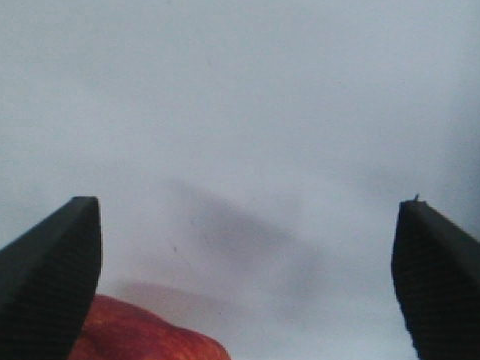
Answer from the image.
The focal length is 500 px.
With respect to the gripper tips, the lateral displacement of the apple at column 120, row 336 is 1.7 inches to the left.
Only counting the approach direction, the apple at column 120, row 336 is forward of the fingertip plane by 1.2 inches.
